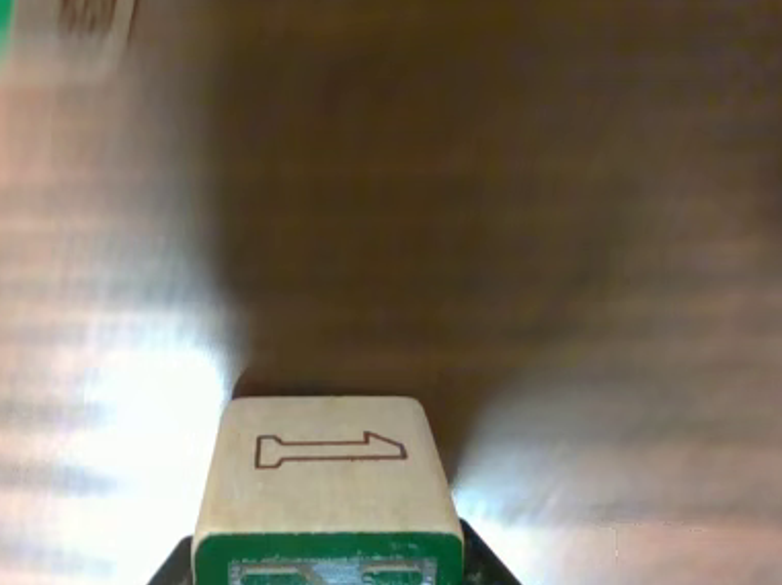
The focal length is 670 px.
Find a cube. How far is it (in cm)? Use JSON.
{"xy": [329, 544], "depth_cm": 7.8}
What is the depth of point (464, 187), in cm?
8.6
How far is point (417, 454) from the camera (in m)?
0.091
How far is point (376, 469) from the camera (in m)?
0.088
